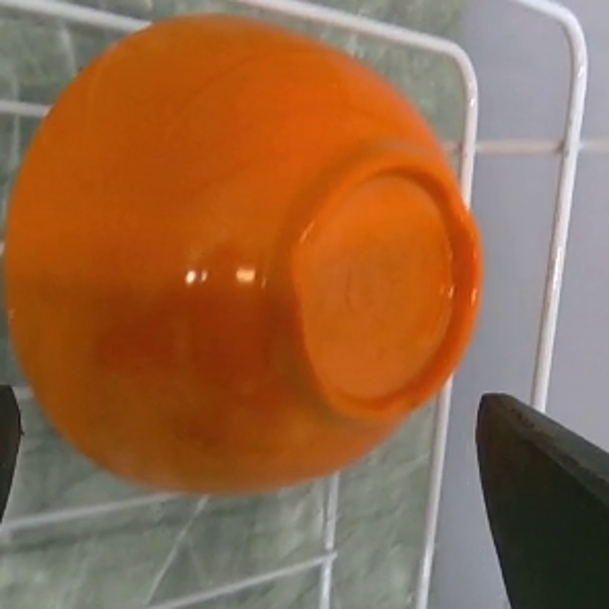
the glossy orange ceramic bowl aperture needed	10 centimetres
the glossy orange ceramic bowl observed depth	15 centimetres
